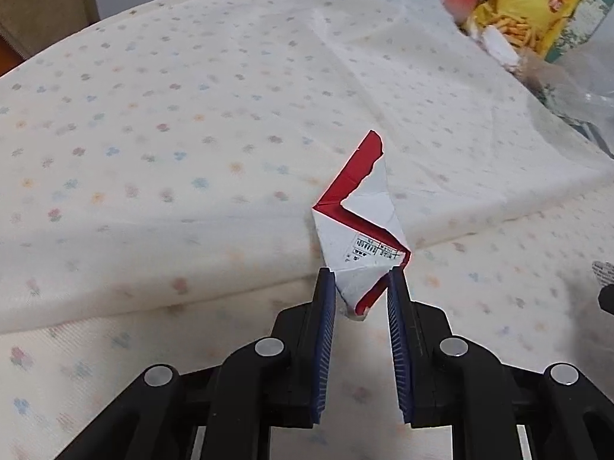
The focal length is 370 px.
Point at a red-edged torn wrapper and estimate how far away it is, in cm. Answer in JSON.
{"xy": [363, 239], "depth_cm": 14.5}
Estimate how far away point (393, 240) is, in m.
0.144
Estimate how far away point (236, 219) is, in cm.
16.2
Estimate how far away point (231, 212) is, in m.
0.179
